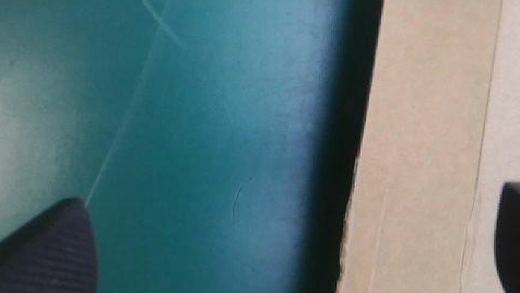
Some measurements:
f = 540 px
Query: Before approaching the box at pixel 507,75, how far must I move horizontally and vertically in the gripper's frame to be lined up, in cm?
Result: Right 13.1 cm, then down 3.6 cm
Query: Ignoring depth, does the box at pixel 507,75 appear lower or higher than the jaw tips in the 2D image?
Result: Higher
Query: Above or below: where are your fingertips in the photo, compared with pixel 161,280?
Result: Above
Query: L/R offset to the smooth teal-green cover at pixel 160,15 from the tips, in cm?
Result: Left 7.0 cm
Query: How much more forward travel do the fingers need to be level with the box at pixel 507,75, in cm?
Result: 20.2 cm
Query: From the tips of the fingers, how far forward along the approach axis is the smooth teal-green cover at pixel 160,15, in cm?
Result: 18.9 cm
